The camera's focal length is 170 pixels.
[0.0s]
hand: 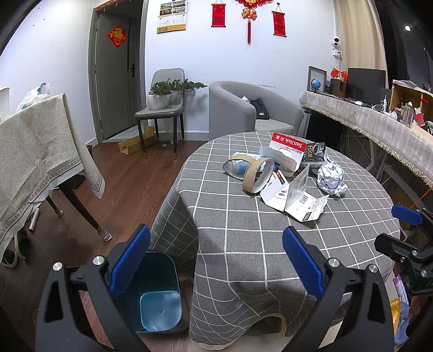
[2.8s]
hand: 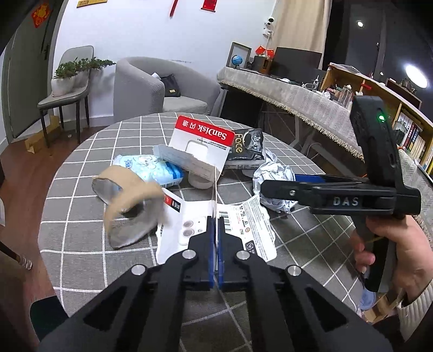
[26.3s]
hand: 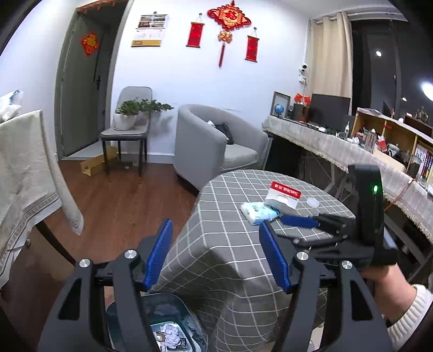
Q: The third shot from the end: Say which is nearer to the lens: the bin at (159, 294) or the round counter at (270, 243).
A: round counter
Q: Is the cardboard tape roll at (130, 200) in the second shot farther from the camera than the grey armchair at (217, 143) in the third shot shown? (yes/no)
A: no
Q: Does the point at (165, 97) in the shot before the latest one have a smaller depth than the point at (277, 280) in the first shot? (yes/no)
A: no
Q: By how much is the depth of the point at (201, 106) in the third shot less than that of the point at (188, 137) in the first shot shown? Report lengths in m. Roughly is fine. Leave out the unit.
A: 0.33
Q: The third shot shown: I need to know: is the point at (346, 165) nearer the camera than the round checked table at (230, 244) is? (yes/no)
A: no
